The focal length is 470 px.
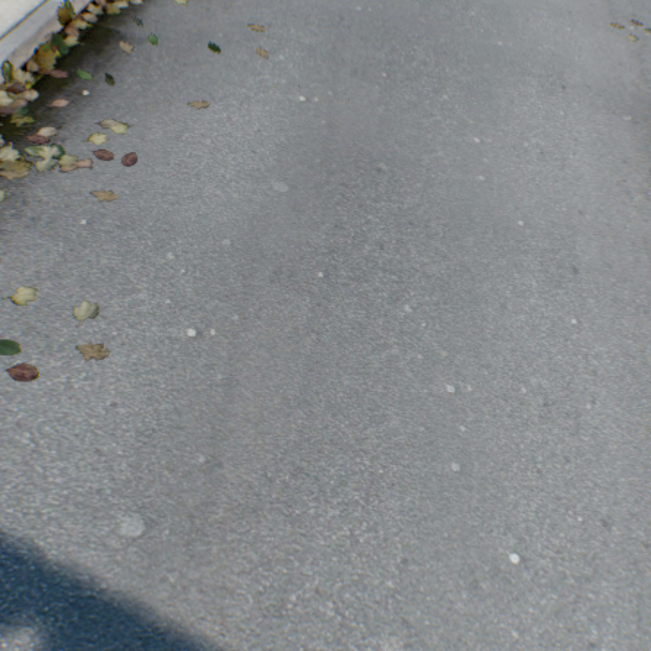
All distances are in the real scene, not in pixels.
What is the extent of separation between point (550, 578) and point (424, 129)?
12.3ft

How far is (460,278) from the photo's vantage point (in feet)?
11.5

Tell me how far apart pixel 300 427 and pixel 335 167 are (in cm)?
230

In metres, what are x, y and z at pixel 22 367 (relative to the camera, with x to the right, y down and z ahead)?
(-1.75, 0.24, 2.79)

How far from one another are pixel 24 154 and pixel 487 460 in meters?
3.98

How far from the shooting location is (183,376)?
287cm

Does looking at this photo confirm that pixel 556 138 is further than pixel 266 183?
Yes

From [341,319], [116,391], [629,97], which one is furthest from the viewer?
[629,97]

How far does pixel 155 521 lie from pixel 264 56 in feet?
14.2

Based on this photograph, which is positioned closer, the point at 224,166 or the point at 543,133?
the point at 224,166

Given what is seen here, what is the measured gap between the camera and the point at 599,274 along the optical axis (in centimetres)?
370

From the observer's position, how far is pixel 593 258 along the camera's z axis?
3788 millimetres

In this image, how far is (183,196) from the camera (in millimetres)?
3604

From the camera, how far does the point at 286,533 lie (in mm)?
2489

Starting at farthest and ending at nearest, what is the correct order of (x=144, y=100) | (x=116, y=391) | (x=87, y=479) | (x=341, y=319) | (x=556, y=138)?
(x=556, y=138)
(x=144, y=100)
(x=341, y=319)
(x=116, y=391)
(x=87, y=479)

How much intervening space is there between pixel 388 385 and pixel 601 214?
8.91ft

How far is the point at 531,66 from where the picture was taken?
206 inches

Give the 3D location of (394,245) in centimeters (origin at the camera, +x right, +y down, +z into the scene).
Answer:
(54, -63, 360)

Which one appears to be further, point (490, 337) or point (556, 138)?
point (556, 138)

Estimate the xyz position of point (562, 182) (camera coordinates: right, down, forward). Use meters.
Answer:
(2.21, -1.33, 4.24)

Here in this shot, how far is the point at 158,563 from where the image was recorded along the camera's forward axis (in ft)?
7.74

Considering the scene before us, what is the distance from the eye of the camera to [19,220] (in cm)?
332

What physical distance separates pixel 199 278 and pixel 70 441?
1.25 m
